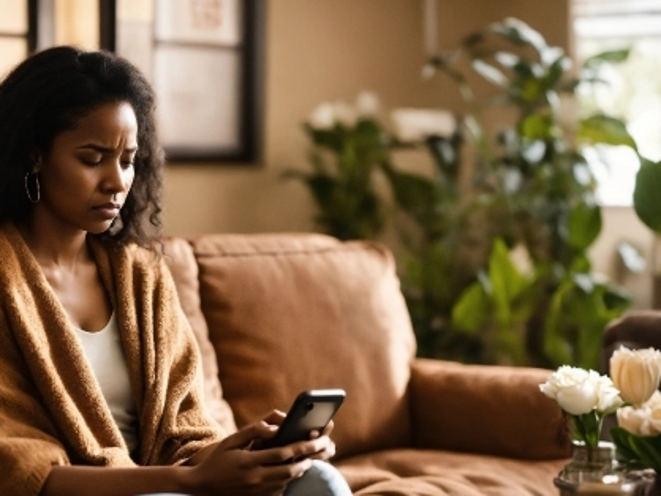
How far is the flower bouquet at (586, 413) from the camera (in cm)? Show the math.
Endpoints: (541, 384), (593, 461)
Real size ≈ 13.1 cm
Apparent size = √((593 − 541)² + (461 − 384)²) = 93 px
Focal length ≈ 1360 px
Depth = focal length × real size ÷ apparent size = 1360 × 13.1 ÷ 93 = 191.6 cm
